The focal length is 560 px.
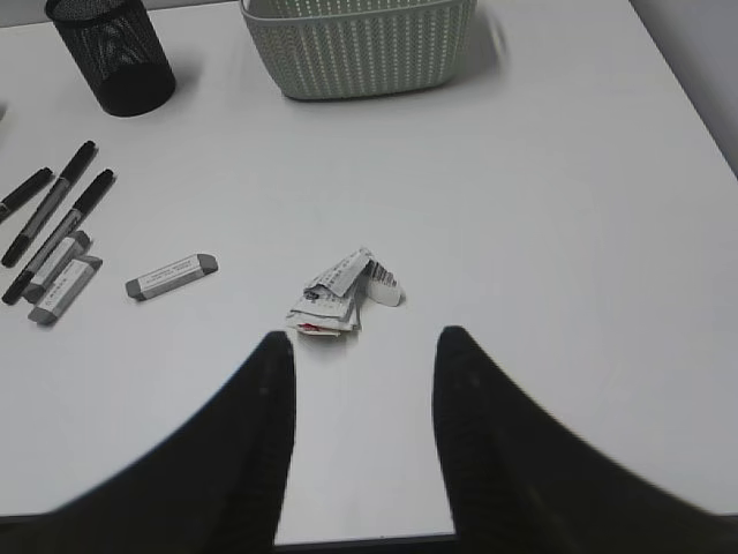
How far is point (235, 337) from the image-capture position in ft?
1.206

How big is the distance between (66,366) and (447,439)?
0.338 meters

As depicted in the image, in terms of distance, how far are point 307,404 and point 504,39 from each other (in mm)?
390

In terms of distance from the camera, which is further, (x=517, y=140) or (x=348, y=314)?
(x=517, y=140)

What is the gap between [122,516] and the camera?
60mm

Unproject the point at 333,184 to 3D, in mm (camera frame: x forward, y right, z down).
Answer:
(443, -29, -56)

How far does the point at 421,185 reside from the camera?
43.3 cm

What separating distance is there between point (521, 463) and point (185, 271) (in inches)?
13.87

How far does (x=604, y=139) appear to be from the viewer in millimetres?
444

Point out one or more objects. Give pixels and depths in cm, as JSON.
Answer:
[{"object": "crumpled white waste paper", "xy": [337, 296], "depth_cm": 35.5}]

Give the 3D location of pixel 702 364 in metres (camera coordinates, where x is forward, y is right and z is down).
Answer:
(0.328, 0.191, 0.063)

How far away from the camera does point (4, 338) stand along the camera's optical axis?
1.264ft

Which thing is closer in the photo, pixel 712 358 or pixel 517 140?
pixel 712 358

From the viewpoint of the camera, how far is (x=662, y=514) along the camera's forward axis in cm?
6.1

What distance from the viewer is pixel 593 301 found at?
358 millimetres

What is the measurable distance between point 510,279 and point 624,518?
321 millimetres

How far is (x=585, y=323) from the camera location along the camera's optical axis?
1.149 ft

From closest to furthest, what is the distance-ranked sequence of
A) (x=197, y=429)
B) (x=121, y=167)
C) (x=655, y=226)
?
(x=197, y=429)
(x=655, y=226)
(x=121, y=167)
